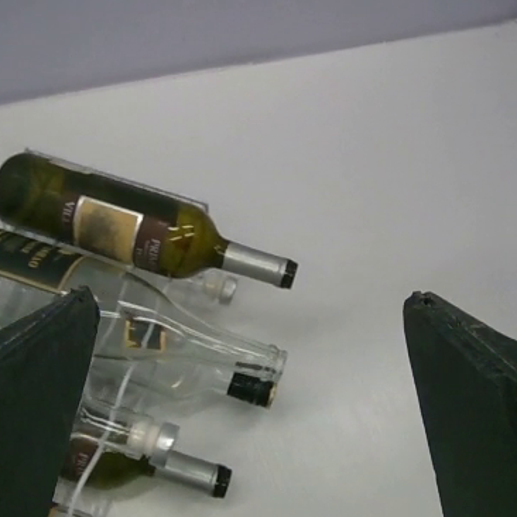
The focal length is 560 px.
Tell me whether the jaws would still fall short of the black cap at x=246, y=387 once pushed 6.4 centimetres along their axis. -> yep
Which way is the wine bottle at x=126, y=222 from the fingertips, left or right, and how far? A rough figure will do. -> left: 13 centimetres
can u tell if the black cap at x=246, y=387 is left or right of gripper -> left
